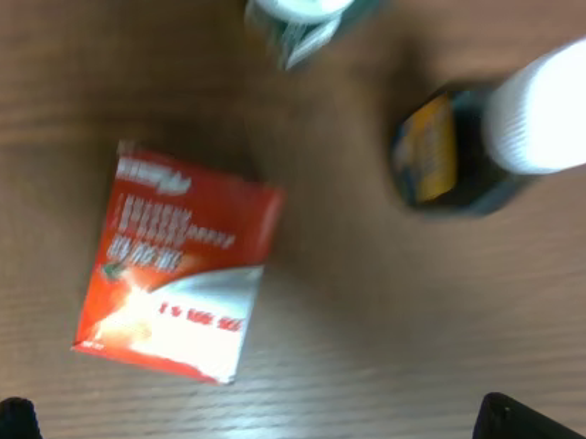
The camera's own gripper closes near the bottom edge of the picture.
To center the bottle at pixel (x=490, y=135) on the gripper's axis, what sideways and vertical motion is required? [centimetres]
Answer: 7.4 cm to the right and 4.4 cm up.
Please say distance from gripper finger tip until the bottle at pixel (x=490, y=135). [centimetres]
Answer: 11.0 cm.
